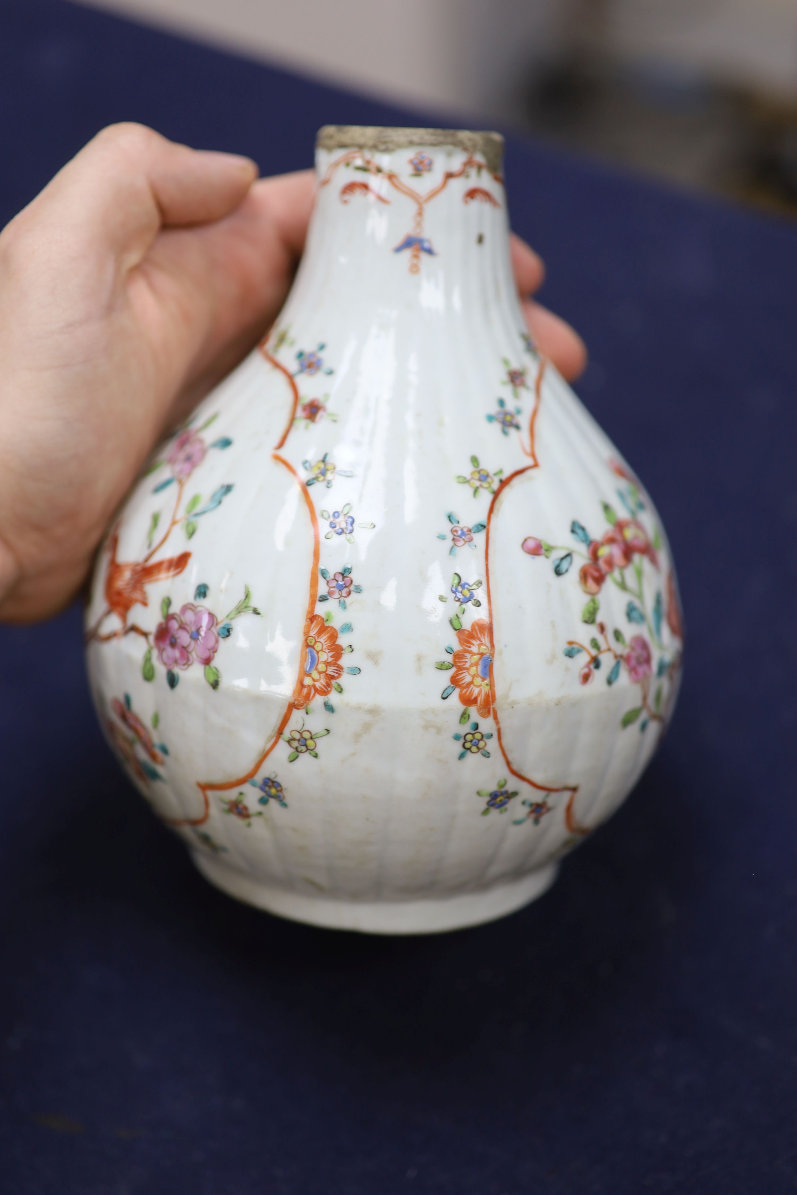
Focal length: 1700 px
(1) Give me the depth of the porcelain bottle vase at column 386, row 581. I need it in cm.
Solution: 36.7
(2) How far is the porcelain bottle vase at column 386, row 581 away from the vase neck at column 410, row 226 (cm)?
Solution: 8.7
(3) I'd like the distance from the camera to the spot at pixel column 575, row 701. I need it in cm.
Solution: 37.8
(4) Find the distance between the vase foot and the camera. I need it in cm.
Solution: 40.3
(5) camera to the rough unglazed rim at column 409, row 139 distance pls
I need it in cm.
Solution: 39.0
(6) I want to know how far the vase neck is from the camera. I need it in cm.
Solution: 39.5
(7) Determine whether the spot at pixel column 74, row 692 is positioned at a distance of less than 30 centimetres from the camera.
Solution: No
(8) depth from camera for the spot at pixel column 429, row 699
I need it in cm.
Solution: 36.6
